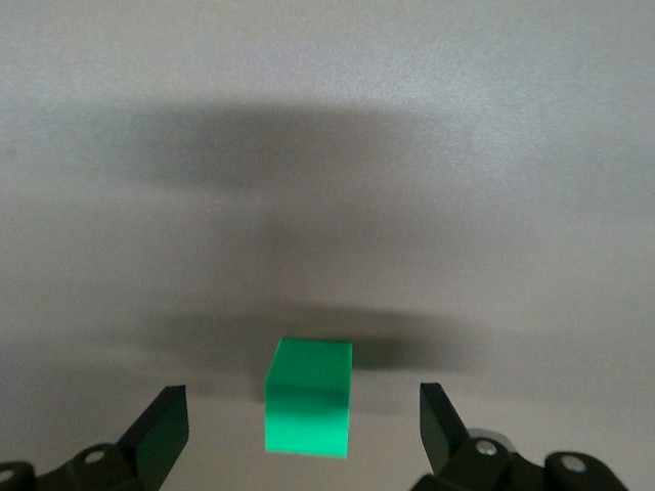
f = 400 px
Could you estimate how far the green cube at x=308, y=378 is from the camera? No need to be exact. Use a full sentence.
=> The green cube at x=308, y=378 lies at roughly 16 centimeters from the camera.
